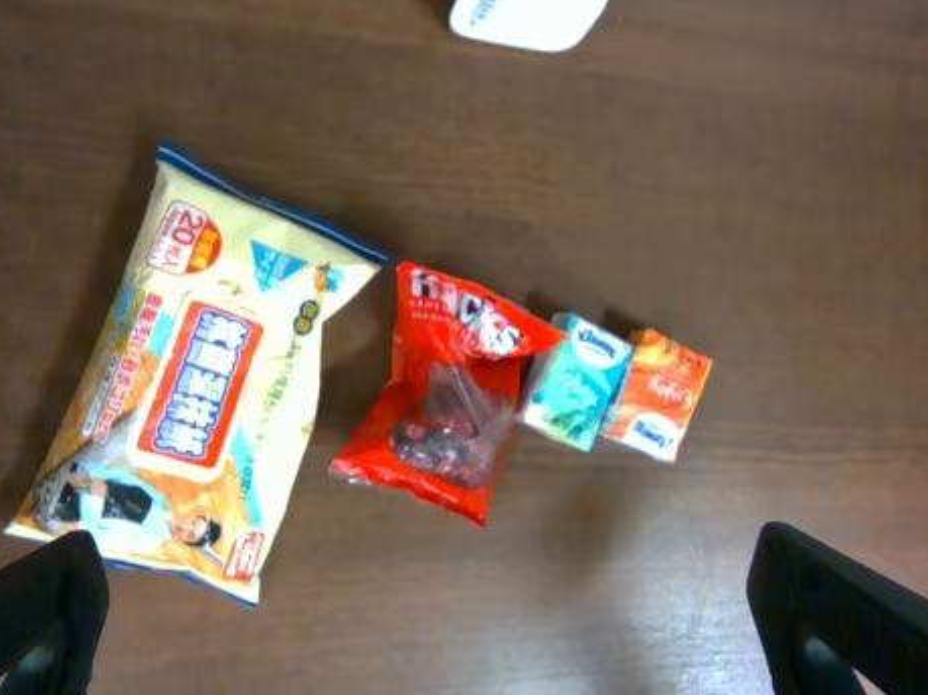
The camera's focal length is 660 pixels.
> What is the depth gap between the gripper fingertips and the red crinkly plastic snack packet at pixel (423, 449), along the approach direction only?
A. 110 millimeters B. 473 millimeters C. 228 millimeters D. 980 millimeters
C
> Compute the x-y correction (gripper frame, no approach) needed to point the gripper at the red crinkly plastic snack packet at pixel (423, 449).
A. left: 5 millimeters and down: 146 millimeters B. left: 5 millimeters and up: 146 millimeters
A
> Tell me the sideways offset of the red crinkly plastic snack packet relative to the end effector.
left: 5 millimeters
